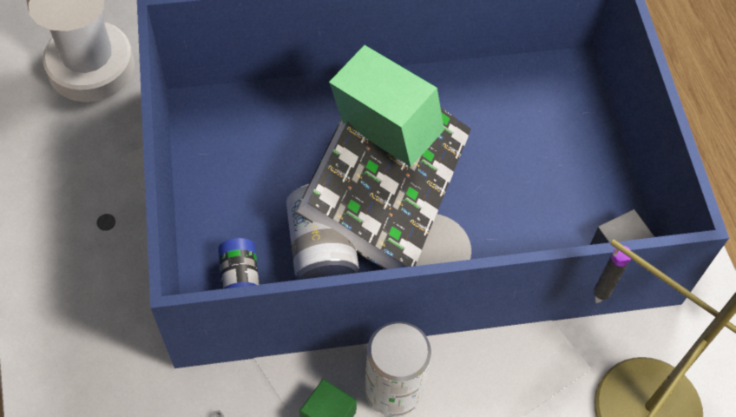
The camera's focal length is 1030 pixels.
> Depth of the book near <382, 192> from the viewer? Use meters.
It's roughly 1.195 meters from the lens.
> What is the depth value of the can near <397, 368>? Use meters.
Maybe 1.043 meters.
> Which lies at a shorter distance from the camera: the spot at <673, 297> or the marker near <610, 275>?
The marker near <610, 275> is the nearer one.
> Measured from the camera, is the spot at <357, 283> farther than the spot at <388, 36>?
No
